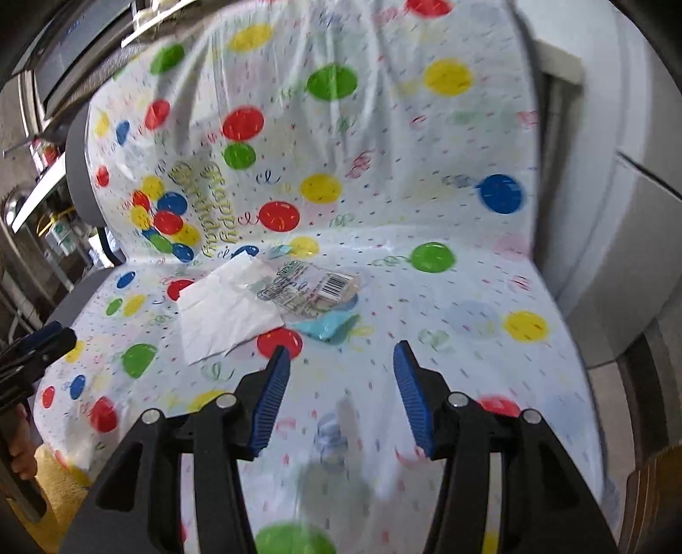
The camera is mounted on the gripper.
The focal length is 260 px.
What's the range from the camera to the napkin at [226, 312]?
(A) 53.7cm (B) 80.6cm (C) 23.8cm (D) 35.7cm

(C) 23.8cm

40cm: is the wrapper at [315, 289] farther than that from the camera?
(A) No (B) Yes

(A) No

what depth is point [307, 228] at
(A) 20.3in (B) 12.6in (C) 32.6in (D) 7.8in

(B) 12.6in

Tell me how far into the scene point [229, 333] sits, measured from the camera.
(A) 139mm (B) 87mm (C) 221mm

(C) 221mm

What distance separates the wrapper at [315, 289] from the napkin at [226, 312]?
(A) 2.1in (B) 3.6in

(B) 3.6in

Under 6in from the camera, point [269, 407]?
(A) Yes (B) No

(A) Yes

